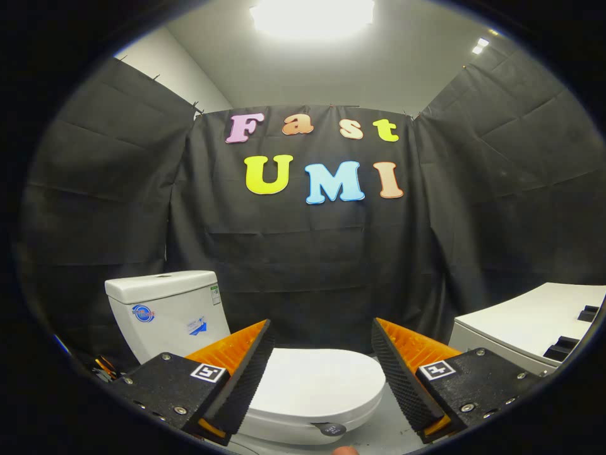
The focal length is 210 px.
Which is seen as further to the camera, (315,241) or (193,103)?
(193,103)

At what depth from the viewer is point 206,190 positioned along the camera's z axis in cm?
121.0

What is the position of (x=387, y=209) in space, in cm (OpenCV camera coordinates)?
(53.9, -13.8, 124.9)

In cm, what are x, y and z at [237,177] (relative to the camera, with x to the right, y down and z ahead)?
(-43.6, -37.9, 128.6)

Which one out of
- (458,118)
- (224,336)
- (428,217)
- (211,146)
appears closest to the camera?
(224,336)

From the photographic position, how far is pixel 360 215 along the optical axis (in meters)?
1.251

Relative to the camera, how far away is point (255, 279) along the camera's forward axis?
3.741 feet

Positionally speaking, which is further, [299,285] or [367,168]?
[367,168]

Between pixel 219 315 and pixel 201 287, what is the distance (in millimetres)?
126

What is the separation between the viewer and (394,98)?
250.6 cm

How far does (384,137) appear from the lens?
1416mm

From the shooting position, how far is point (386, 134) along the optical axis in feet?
4.673

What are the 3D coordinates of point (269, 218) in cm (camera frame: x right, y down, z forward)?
(-20.0, -5.9, 123.5)

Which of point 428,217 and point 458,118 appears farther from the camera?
point 428,217

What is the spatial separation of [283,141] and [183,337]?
1497 millimetres

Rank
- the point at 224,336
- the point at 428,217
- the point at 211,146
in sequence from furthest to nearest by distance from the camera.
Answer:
1. the point at 211,146
2. the point at 428,217
3. the point at 224,336

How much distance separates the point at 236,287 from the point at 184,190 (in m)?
0.772

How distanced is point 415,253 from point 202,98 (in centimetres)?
362.3

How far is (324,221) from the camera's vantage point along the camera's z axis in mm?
1241

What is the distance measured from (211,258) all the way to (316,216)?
2.306 ft

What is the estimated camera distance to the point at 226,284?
1.117 m

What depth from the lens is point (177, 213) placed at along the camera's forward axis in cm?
110.9

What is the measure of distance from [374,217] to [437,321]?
0.823m
